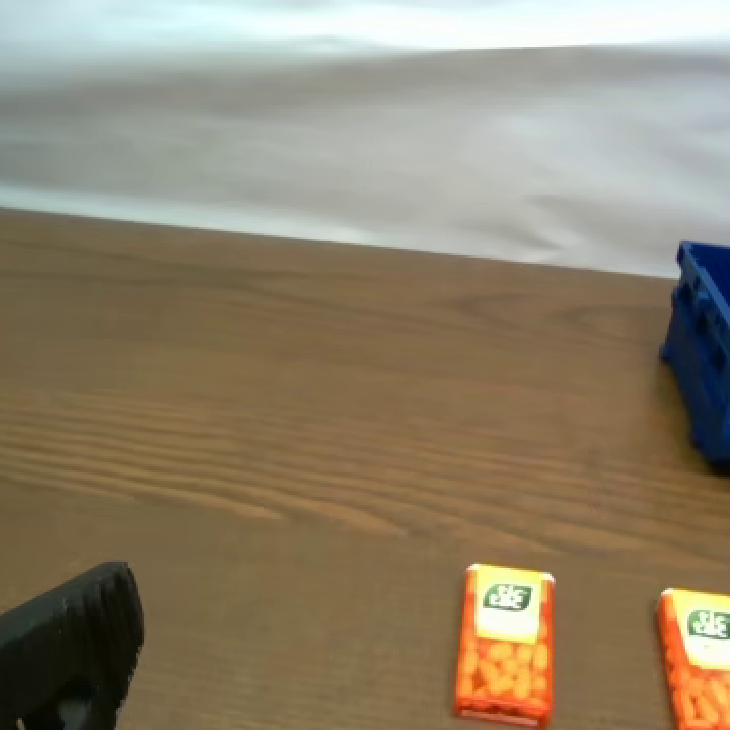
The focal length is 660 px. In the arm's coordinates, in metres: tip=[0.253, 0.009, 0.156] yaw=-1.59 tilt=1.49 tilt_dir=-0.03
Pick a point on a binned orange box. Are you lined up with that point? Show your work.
Binned orange box: pixel (505, 645)
Where the gripper would land if it went straight down: below the picture
Offset right in the picture ≈ 0.030 m
Offset up in the picture ≈ 0.103 m
Picture right, in the arm's axes = (cos(yaw), sin(yaw)) = (cos(-1.59), sin(-1.59)) = (-0.019, -1.000)
Picture up, in the arm's axes = (-sin(yaw), cos(yaw)) = (1.000, -0.019)
Move = offset right × picture right + offset up × picture up = 0.030 × (-0.019, -1.000) + 0.103 × (1.000, -0.019) = (0.102, -0.032) m
Goal = tip + move = (0.253, 0.009) + (0.102, -0.032) = (0.355, -0.023) m
Length of the move = √(0.102² + (-0.032)²) = 0.107 m
Lined up (within 0.02 m)? 0.107 ≥ 0.02, so no
